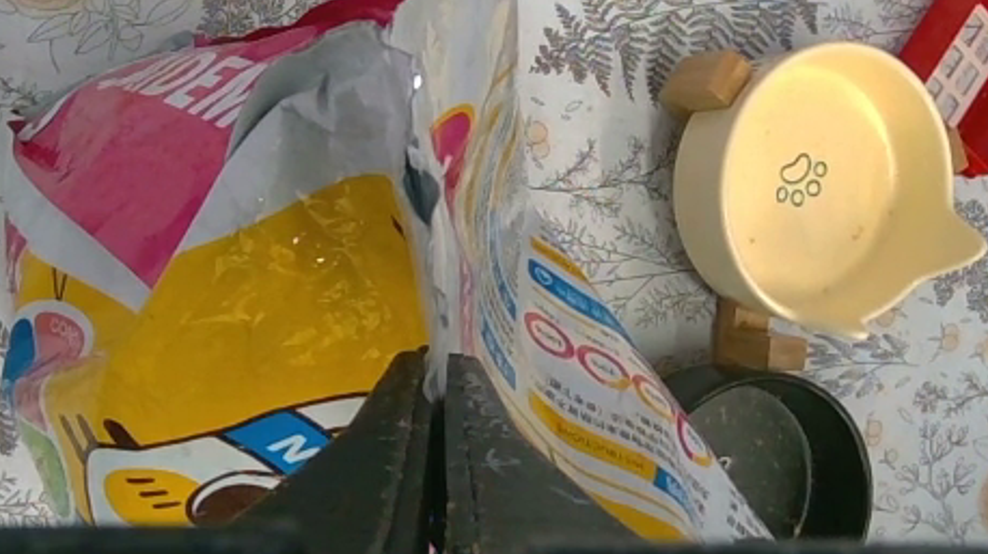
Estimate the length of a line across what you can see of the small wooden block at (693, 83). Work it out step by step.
True size ~ 4.0 cm
Opposite edges: (663, 88), (750, 75)
Size in the image = sqrt((750 - 663)**2 + (88 - 75)**2) = 88 px
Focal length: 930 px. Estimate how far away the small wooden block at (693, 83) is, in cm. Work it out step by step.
Distance = focal length * true size / size in the image = 930 * 4.0 / 88 = 42.3 cm
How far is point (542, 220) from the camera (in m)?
0.421
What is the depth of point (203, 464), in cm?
18.0
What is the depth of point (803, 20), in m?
0.460
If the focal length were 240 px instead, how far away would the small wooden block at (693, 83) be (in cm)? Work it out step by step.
Distance = focal length * true size / size in the image = 240 * 4.0 / 88 = 10.9 cm
